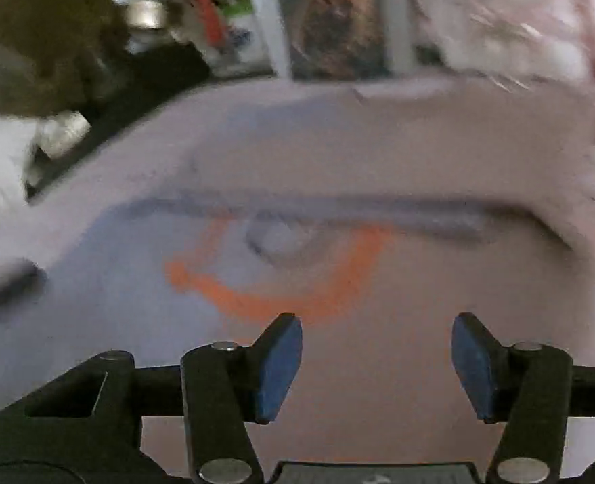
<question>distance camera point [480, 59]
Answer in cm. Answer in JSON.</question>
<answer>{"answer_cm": 43.9}</answer>
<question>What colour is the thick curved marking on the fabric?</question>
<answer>The curved marking is orange.</answer>
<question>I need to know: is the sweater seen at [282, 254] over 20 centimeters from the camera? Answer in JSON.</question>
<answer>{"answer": true}</answer>
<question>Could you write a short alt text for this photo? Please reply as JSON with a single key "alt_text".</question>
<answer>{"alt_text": "A blurry view past two dark gripper fingers of a piece of fabric with a printed design, spread out in front of a cluttered background."}</answer>
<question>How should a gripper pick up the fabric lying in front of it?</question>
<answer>Pinch a fold or edge and lift gently.</answer>
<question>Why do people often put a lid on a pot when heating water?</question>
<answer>To keep heat in so it boils faster.</answer>
